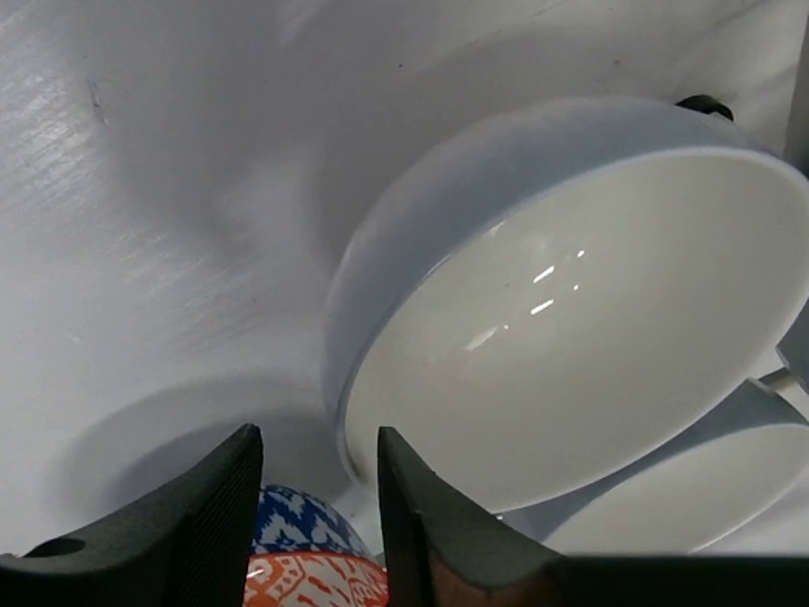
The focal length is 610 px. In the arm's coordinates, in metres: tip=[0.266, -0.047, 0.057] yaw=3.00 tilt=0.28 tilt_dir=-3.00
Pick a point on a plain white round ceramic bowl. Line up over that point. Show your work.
Plain white round ceramic bowl: pixel (561, 284)
Where the gripper would land: (277, 301)
Error right in the picture ≈ 0.084 m
Error up in the picture ≈ 0.006 m
Picture right, in the arm's axes = (cos(yaw), sin(yaw)) = (cos(3.00), sin(3.00)) = (-0.990, 0.141)
Picture up, in the arm's axes = (-sin(yaw), cos(yaw)) = (-0.141, -0.990)
Move = error right × picture right + error up × picture up = 0.084 × (-0.990, 0.141) + 0.006 × (-0.141, -0.990) = (-0.084, 0.006) m
New position = tip + move = (0.266, -0.047) + (-0.084, 0.006) = (0.182, -0.041) m
Length of the move = √((-0.084)² + 0.006²) = 0.084 m
Lined up to begin with (within 0.02 m)? 0.084 ≥ 0.02, so no
